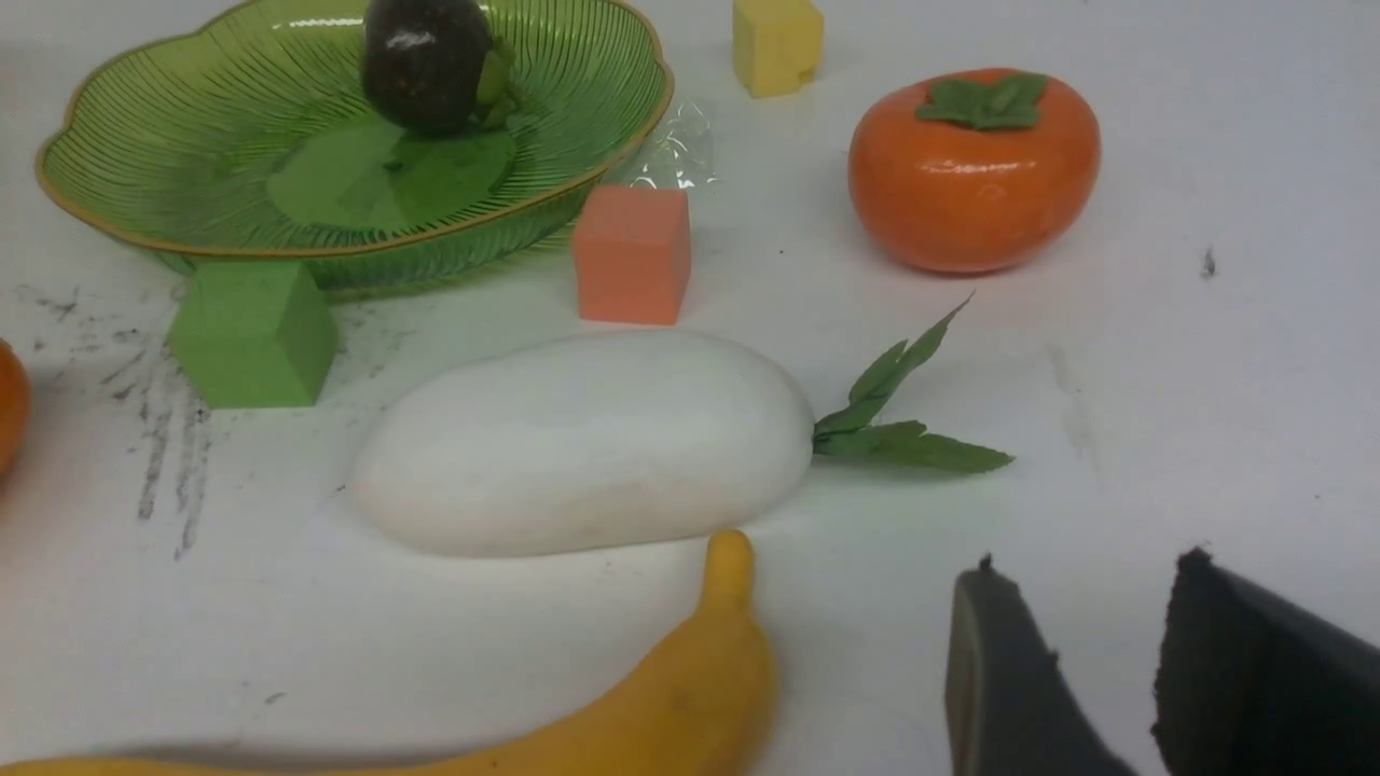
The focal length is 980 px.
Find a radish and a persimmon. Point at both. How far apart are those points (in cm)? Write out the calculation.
Radish: at (616, 438), depth ≈ 26.0 cm
Persimmon: at (975, 154), depth ≈ 32.7 cm
Gap across the image ≈ 14.6 cm
Depth gap = 32.7 - 26.0 = 6.7 cm
Total distance = √(gap across the image² + depth gap²) = √(14.6² + 6.7²) = 16.1 cm
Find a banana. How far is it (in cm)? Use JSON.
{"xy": [682, 718], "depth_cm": 22.1}
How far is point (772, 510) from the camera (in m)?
0.291
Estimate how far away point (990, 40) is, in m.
0.518
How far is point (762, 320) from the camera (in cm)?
35.6
